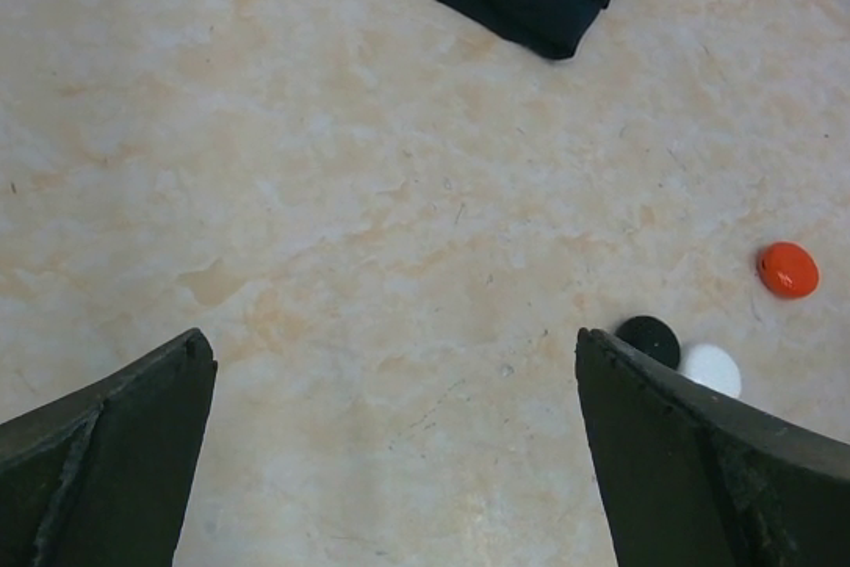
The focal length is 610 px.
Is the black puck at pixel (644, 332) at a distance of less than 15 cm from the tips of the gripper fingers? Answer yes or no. No.
